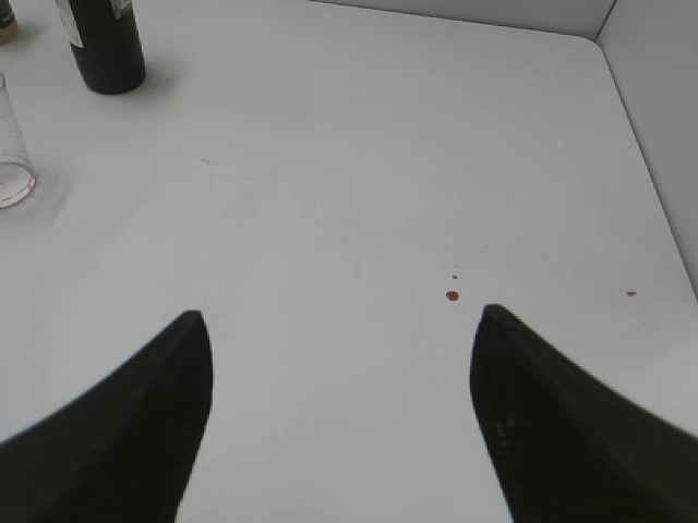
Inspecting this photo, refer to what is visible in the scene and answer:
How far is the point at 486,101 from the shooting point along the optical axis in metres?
0.552

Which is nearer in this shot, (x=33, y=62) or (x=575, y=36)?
(x=33, y=62)

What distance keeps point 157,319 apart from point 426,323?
0.186 m

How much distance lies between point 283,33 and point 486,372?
0.558 meters

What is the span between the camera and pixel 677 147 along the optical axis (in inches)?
18.53

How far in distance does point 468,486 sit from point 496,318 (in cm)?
24.5

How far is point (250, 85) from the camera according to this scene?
532 millimetres

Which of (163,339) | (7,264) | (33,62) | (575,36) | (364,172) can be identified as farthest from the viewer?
(575,36)

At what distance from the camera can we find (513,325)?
0.109m

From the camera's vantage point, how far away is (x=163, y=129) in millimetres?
481

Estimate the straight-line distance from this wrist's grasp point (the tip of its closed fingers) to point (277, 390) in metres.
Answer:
0.236

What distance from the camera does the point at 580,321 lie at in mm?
395

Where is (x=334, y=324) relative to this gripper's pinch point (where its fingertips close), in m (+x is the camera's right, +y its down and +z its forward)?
(-0.011, 0.032, 0.254)

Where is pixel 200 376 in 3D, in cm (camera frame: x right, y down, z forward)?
(-3.1, 2.8, 11.0)

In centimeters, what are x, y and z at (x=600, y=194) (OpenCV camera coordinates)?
(22.2, -4.2, 48.1)

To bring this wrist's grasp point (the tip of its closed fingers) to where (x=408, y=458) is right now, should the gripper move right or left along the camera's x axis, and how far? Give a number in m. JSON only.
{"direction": "right", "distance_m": 0.036}

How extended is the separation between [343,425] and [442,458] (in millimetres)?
63

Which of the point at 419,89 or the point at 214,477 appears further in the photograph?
the point at 419,89

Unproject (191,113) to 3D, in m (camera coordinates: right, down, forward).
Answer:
(-0.148, -0.119, 0.497)

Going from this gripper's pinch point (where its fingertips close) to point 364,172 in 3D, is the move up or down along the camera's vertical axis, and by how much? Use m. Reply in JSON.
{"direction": "up", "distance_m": 0.086}

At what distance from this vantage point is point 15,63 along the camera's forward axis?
1.704ft

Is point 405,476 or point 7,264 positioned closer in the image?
point 405,476

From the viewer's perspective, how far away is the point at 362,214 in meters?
0.441

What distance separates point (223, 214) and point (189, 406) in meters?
0.335

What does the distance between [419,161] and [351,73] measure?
142mm

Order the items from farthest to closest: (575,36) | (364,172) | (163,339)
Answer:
(575,36) > (364,172) > (163,339)

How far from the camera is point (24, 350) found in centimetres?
34.4
